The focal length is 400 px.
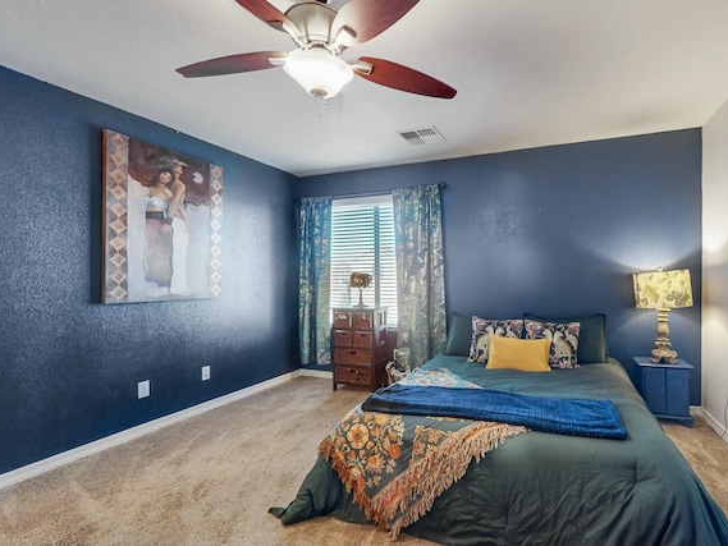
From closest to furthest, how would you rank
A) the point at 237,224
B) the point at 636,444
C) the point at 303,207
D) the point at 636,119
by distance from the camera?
the point at 636,444
the point at 636,119
the point at 237,224
the point at 303,207

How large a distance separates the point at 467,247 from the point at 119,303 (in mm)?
3194

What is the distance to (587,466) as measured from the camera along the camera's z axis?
1667mm

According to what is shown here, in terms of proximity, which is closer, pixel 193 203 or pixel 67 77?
pixel 67 77

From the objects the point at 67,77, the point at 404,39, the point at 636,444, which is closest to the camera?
the point at 636,444

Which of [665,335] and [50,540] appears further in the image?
[665,335]

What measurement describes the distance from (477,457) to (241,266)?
10.3 ft

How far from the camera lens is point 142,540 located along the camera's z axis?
192cm

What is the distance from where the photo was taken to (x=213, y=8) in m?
1.95

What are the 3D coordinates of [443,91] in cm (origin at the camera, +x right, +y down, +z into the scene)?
(39, -88, 194)

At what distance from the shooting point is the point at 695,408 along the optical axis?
3416 millimetres

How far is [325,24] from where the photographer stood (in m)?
1.58

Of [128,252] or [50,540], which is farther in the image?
[128,252]

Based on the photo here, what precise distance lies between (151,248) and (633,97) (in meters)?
3.81

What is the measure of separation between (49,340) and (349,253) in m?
2.94

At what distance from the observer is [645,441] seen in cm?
172

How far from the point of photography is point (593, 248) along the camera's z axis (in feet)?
12.3

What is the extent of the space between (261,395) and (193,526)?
2233 mm

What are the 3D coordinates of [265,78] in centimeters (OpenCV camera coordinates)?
(-64, -126, 264)

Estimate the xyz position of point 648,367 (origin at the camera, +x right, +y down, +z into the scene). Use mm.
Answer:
(2289, 762, 3192)

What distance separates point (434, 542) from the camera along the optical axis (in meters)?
1.87

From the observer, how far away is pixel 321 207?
16.0 feet

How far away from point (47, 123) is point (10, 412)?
6.09 feet
